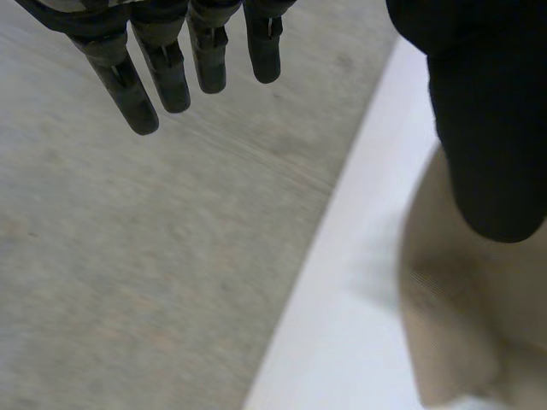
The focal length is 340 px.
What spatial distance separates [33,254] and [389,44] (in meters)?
0.656

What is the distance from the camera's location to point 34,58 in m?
0.483

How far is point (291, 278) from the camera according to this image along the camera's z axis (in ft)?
1.718

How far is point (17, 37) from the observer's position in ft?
1.577

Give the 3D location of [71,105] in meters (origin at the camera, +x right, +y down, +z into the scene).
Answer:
(-0.297, -0.150, 0.487)

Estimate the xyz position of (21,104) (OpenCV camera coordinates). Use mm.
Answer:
(-361, -148, 475)

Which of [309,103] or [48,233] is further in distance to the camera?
[309,103]

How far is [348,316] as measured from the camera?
357 mm

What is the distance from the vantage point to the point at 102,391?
46.4cm

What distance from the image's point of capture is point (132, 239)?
48.8cm

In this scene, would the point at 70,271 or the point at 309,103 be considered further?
the point at 309,103

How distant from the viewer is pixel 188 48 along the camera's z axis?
0.523 metres

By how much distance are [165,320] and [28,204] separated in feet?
0.828

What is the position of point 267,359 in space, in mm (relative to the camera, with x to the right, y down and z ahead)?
(-11, 223, 491)

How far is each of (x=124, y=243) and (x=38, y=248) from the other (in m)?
0.113

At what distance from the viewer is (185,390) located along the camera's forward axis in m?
0.484

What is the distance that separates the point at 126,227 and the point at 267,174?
0.737 feet

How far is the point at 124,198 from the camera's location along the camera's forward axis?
19.29 inches

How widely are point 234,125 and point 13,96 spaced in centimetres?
31.5
